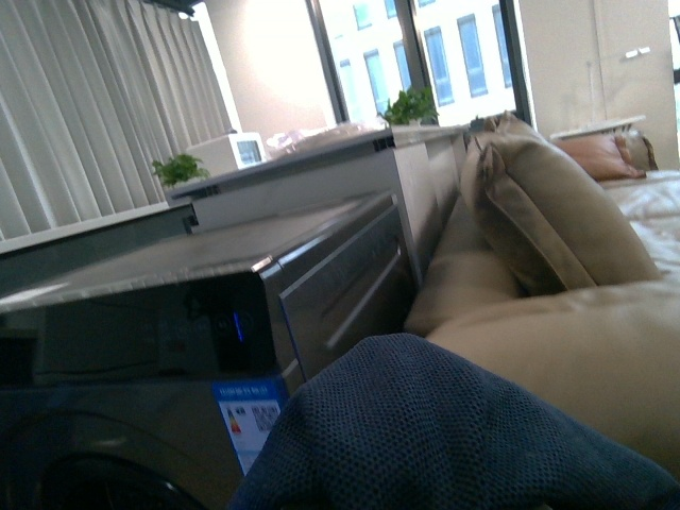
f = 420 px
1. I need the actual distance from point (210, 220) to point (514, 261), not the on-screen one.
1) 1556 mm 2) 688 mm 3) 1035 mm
2) 688 mm
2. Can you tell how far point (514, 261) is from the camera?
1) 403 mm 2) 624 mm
2) 624 mm
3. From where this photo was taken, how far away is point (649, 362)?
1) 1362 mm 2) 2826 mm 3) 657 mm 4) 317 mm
4) 317 mm
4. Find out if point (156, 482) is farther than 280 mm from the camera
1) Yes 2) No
1) Yes
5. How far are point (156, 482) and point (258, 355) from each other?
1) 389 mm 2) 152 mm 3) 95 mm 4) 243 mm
4) 243 mm
